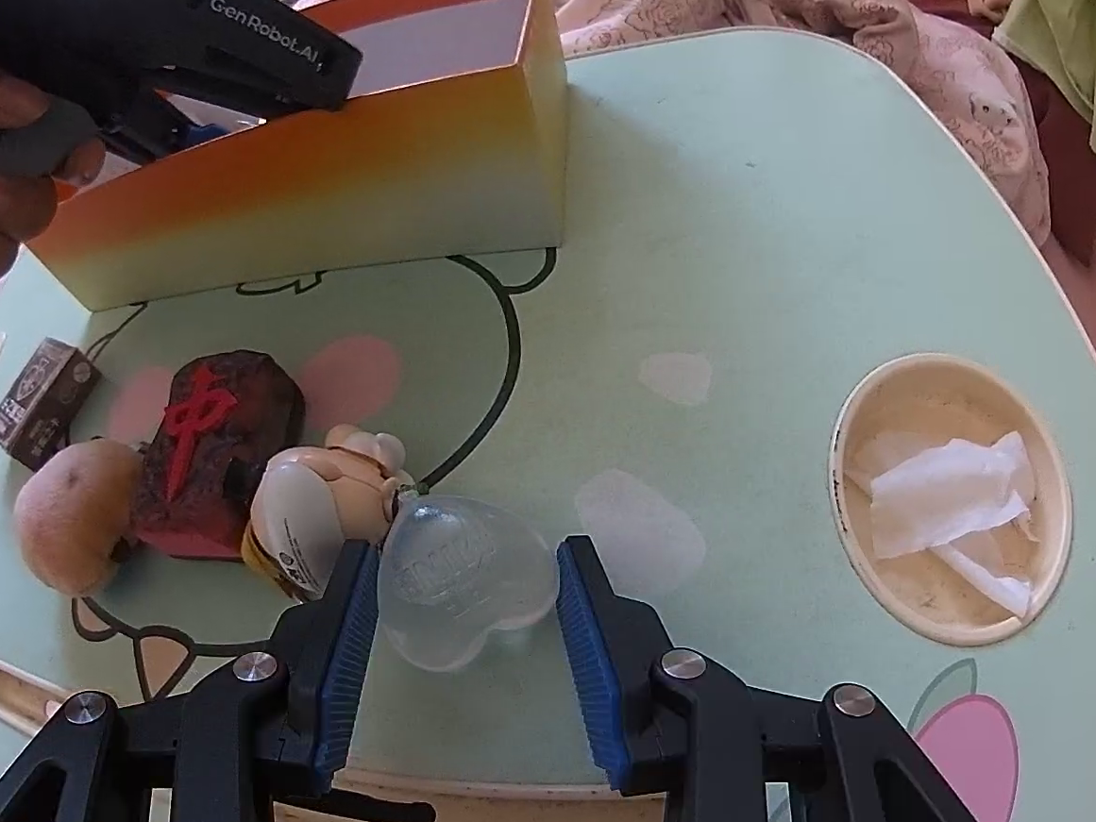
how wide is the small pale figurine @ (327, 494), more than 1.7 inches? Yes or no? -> No
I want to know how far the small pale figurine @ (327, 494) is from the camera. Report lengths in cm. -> Approximately 12.1 centimetres.
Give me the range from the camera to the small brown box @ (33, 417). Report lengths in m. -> Around 0.195 metres.
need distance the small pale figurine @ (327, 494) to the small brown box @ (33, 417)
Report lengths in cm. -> Roughly 16.9 centimetres in a straight line.
